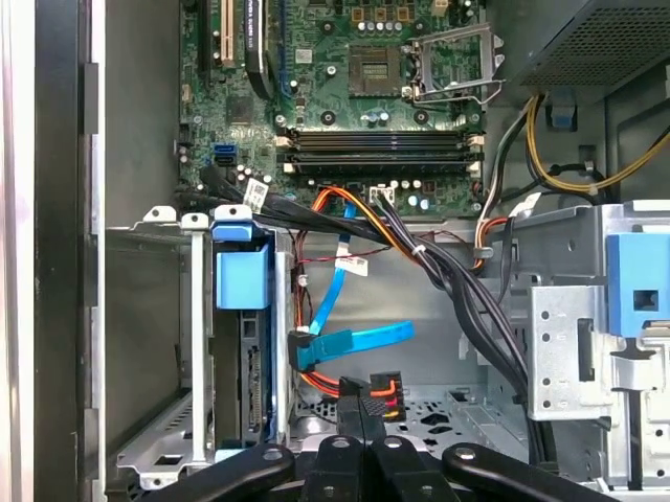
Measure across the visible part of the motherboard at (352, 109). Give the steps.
Actual size ~ 24.2 cm
Edges: (180, 109), (482, 109)
Size in pixels = 482 - 180 = 302 px
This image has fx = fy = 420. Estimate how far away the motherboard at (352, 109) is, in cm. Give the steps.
Depth = focal length * actual size / size in pixels = 420 * 24.2 / 302 = 33.7 cm
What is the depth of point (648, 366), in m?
0.181
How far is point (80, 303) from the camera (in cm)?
17.7
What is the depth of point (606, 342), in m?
0.187
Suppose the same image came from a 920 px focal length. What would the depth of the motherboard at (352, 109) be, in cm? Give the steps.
Depth = focal length * actual size / size in pixels = 920 * 24.2 / 302 = 73.7 cm
